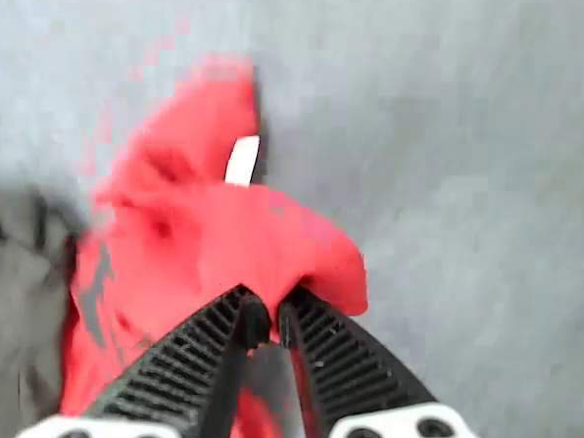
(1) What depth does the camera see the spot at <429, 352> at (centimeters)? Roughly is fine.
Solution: About 28 centimeters
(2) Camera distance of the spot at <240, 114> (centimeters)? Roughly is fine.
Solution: About 27 centimeters
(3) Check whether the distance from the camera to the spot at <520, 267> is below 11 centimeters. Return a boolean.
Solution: False
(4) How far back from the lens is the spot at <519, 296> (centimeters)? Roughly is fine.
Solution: About 27 centimeters
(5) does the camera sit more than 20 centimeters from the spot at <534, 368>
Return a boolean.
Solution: True
